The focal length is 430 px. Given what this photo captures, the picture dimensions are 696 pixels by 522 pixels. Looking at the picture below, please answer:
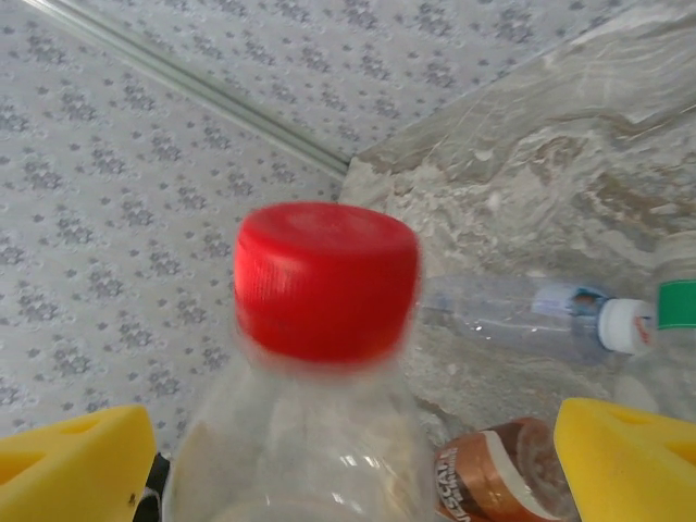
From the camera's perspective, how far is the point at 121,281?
632 millimetres

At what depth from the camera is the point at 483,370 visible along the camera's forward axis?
1.185 feet

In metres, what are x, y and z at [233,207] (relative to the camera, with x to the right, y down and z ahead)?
(-0.200, -0.093, 0.729)

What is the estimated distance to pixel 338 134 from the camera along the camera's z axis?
2.472ft

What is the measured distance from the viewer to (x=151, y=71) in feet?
2.206

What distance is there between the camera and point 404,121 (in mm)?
664

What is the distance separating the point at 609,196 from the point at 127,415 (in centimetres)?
35.0

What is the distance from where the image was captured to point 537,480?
23.8 centimetres

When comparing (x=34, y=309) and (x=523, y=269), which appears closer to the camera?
(x=523, y=269)

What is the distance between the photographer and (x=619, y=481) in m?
0.073

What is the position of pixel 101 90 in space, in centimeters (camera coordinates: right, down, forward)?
(-37.7, -25.9, 63.9)

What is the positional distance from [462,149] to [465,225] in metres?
0.110

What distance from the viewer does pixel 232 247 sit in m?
0.722

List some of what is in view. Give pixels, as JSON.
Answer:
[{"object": "clear white-capped bottle", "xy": [522, 315]}]

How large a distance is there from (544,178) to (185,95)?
586 millimetres

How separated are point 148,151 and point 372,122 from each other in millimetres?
360

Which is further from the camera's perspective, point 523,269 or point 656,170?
point 523,269

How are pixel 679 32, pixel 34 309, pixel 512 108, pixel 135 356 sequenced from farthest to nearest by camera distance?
pixel 135 356
pixel 34 309
pixel 512 108
pixel 679 32
